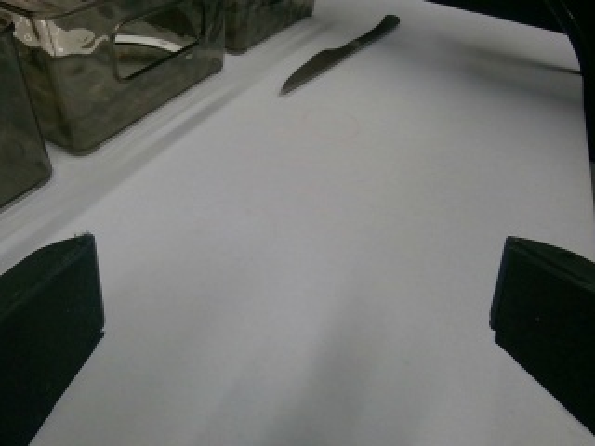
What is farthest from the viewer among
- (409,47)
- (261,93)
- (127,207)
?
(409,47)

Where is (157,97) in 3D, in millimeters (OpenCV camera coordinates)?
(-90, -81, 251)

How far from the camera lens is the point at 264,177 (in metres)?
0.229

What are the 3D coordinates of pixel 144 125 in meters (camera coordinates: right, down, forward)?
(-0.097, -0.062, 0.246)

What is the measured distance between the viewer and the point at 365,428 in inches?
5.58

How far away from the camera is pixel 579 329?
72 mm

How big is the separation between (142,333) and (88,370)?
23 millimetres

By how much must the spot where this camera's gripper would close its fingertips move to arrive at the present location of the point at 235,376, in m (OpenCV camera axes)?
(-0.023, 0.050, 0.033)

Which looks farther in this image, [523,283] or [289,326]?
[289,326]

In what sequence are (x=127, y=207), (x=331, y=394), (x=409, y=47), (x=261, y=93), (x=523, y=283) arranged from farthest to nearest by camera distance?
(x=409, y=47) → (x=261, y=93) → (x=127, y=207) → (x=331, y=394) → (x=523, y=283)

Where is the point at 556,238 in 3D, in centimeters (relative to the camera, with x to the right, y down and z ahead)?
(14.0, 0.9, 23.2)

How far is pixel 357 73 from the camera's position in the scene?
343mm

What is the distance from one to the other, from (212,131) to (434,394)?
0.190 metres

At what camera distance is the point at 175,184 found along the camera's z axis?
0.699ft

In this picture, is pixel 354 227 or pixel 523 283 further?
pixel 354 227

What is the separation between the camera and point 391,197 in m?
0.234

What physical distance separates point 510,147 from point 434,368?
0.196 metres

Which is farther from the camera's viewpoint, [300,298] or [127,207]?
[127,207]

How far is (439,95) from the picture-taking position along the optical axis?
0.335 metres

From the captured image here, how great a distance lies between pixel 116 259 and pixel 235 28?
0.224 metres

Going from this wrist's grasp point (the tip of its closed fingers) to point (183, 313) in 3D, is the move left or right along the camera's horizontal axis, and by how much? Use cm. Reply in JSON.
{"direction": "left", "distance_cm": 4.6}

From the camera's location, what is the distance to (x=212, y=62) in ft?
0.963

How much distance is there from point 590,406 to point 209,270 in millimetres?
138

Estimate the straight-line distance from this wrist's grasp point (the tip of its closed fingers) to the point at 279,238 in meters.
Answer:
0.085

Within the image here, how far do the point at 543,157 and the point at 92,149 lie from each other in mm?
295

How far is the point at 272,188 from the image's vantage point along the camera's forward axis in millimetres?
223

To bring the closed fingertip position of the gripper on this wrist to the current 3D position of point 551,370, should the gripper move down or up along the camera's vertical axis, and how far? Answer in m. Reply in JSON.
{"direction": "down", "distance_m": 0.020}
